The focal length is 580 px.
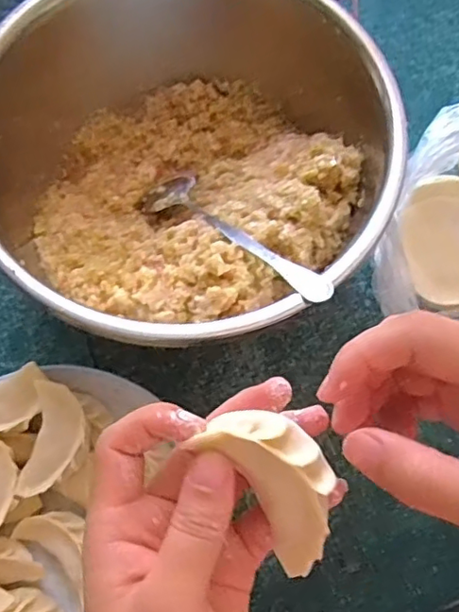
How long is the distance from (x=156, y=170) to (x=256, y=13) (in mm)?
122

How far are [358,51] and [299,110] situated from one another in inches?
2.96

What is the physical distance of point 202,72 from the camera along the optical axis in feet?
1.538

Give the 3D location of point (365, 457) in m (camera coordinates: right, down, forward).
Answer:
(0.047, 0.052, 0.199)

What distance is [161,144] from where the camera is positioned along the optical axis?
43.9cm

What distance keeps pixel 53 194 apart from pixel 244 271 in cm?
16.7

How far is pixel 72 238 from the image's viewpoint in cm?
38.7

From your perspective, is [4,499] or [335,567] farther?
[335,567]

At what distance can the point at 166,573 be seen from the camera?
0.606 feet

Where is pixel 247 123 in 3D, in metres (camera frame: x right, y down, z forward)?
(0.013, -0.132, 0.441)

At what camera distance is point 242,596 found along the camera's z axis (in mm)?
225

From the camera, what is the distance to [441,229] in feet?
1.394

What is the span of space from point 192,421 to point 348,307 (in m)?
0.247

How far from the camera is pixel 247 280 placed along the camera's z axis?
343 mm

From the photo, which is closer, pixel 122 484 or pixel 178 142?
pixel 122 484

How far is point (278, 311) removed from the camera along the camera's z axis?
1.022 feet

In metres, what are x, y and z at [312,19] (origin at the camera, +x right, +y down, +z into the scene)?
(0.051, -0.178, 0.387)

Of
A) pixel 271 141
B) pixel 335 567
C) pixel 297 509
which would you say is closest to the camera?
pixel 297 509

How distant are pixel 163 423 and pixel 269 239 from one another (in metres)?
0.175

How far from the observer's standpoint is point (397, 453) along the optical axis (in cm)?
19.3

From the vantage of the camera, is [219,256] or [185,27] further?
[185,27]

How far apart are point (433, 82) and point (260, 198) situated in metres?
0.230

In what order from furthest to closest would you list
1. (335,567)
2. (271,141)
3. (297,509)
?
(271,141)
(335,567)
(297,509)
